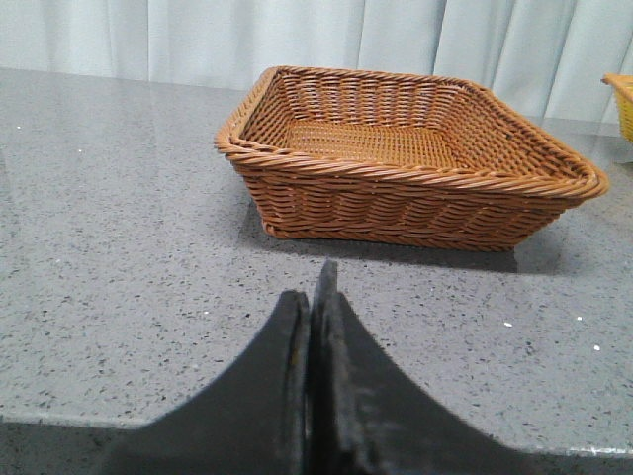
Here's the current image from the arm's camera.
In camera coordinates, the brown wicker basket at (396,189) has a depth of 28 centimeters.
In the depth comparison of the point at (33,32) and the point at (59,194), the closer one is the point at (59,194).
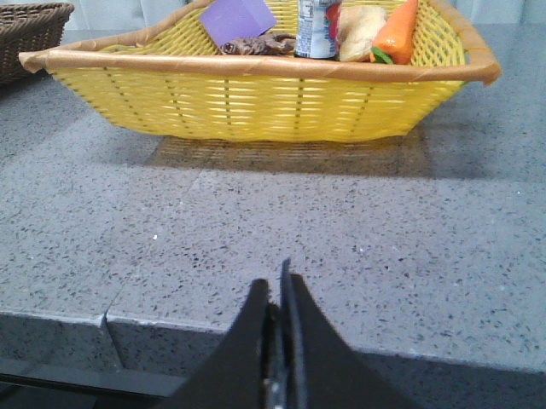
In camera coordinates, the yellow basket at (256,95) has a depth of 26 centimeters.
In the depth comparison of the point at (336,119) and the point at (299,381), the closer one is the point at (299,381).
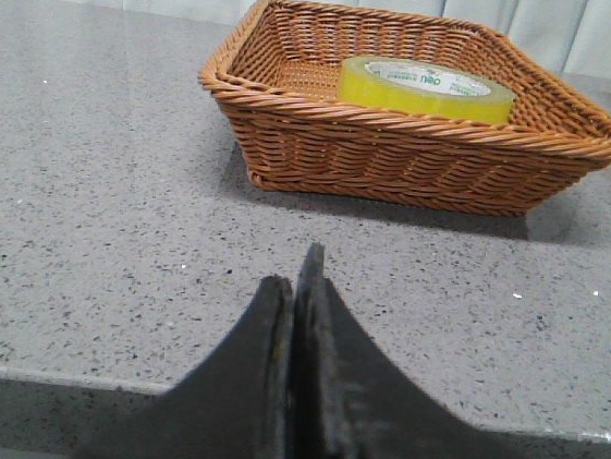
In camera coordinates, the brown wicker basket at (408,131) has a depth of 27 centimeters.
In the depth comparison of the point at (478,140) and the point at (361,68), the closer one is the point at (478,140).
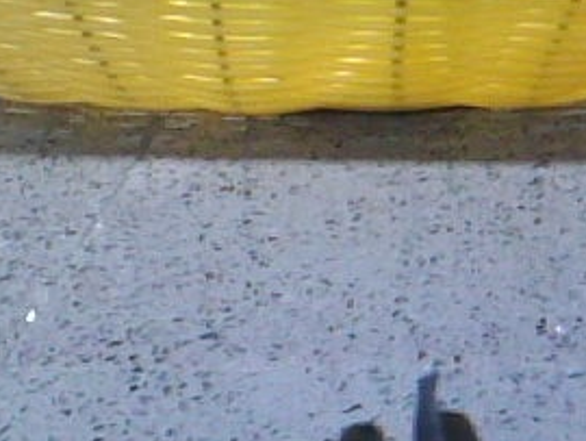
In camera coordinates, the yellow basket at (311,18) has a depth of 27 centimeters.
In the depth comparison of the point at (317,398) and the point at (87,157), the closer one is the point at (317,398).
